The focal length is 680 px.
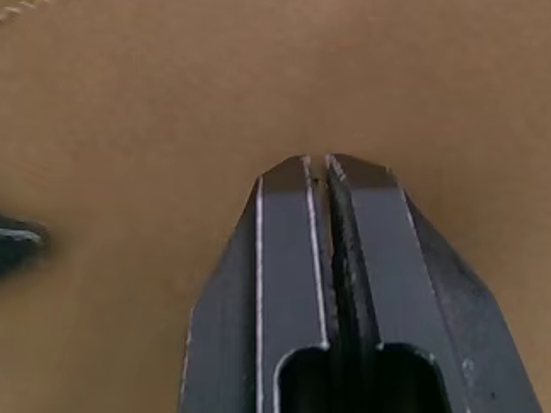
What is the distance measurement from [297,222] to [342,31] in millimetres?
31

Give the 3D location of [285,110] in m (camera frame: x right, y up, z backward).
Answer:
(0.001, 0.014, -0.098)

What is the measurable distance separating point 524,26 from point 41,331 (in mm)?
91

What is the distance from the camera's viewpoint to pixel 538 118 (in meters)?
0.105

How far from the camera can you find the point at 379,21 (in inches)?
3.76

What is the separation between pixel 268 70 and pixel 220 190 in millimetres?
20

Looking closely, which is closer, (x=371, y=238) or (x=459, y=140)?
(x=371, y=238)

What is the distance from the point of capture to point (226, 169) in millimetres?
103

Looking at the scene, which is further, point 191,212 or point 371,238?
point 191,212

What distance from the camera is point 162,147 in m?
0.101

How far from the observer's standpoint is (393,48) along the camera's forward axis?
3.83 inches

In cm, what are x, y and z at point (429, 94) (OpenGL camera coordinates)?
(2.3, 1.7, -10.0)

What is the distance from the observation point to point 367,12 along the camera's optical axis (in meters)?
0.095

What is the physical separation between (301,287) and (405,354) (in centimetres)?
1.2

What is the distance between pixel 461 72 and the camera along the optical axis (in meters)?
0.100

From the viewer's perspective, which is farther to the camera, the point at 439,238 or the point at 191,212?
the point at 191,212

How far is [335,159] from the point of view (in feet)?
0.325

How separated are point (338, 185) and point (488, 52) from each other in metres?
0.031

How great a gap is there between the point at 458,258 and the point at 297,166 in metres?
0.032

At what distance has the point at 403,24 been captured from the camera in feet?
0.315

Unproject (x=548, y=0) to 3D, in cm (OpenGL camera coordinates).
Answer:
(4.0, 3.0, -9.8)
